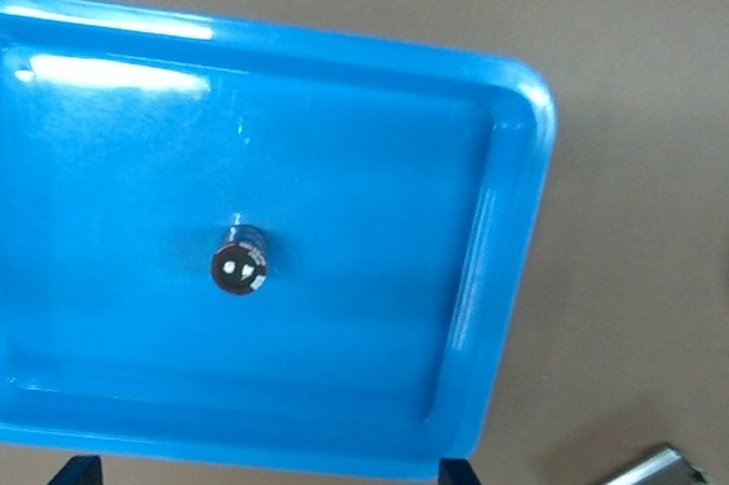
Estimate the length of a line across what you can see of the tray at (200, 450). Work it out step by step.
Physical size ≈ 26.2 cm
Edges: (190, 460), (249, 22)
Size in the image = √((249 − 190)² + (460 − 22)²) = 442 px
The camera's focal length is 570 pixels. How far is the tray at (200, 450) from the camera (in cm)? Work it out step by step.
Depth = focal length × physical size / size in the image = 570 × 26.2 / 442 = 33.8 cm
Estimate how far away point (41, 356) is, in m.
0.368
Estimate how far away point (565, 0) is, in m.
0.317
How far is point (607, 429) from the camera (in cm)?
40.6
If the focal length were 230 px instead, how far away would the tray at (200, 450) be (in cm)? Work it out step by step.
Depth = focal length × physical size / size in the image = 230 × 26.2 / 442 = 13.6 cm
